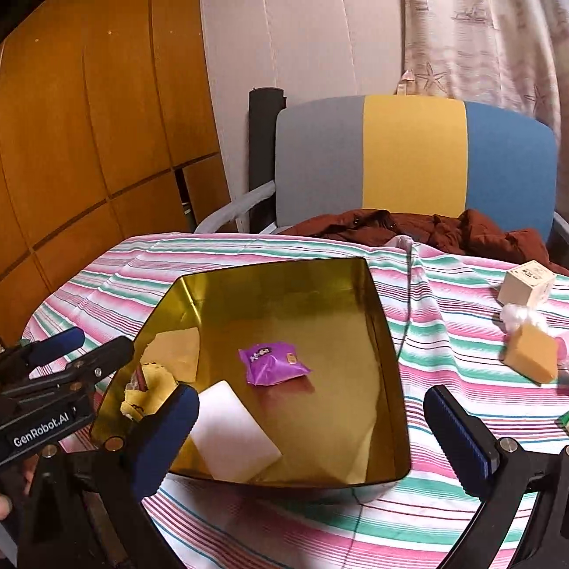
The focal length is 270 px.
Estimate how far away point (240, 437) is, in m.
0.198
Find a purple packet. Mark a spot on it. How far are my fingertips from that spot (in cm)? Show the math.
Where the fingertips would meet: pixel (313, 380), depth ≈ 12.9 cm
Purple packet: pixel (273, 363), depth ≈ 25.4 cm
Ahead = object depth − fingertip depth = 25.4 − 12.9 = 12.5 cm
Right of the fingertips ≈ -3.7 cm
Down from the fingertips ≈ 1.8 cm
Total distance = √(ahead² + right² + down²) = √(12.5² + (-3.7)² + 1.8²) = 13.2 cm
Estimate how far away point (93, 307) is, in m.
0.453
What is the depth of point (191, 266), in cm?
51.5
